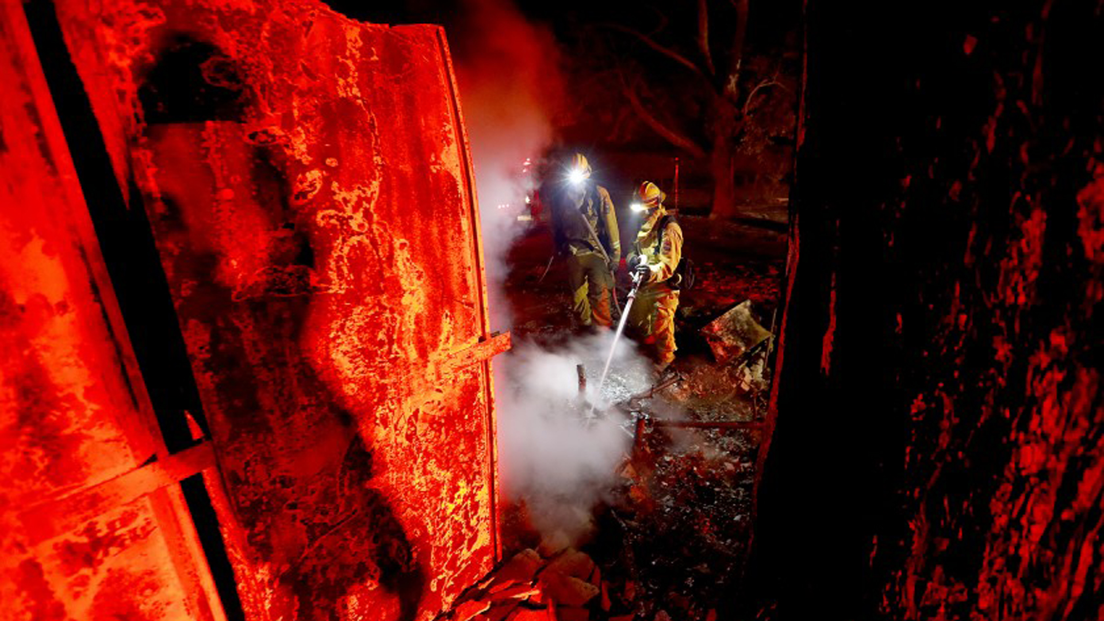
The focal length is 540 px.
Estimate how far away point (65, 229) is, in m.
1.455
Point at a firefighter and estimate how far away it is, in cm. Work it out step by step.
Location: (656, 274)
Endpoints: (654, 183), (658, 369)
Span in the image = √((658 - 654)² + (369 - 183)²) = 186 px
Real span ≈ 172.0 cm
Depth = focal length × real span / span in the image = 540 × 172.0 / 186 = 499.4 cm
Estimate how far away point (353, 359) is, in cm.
180.0
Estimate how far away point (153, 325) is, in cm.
157.5
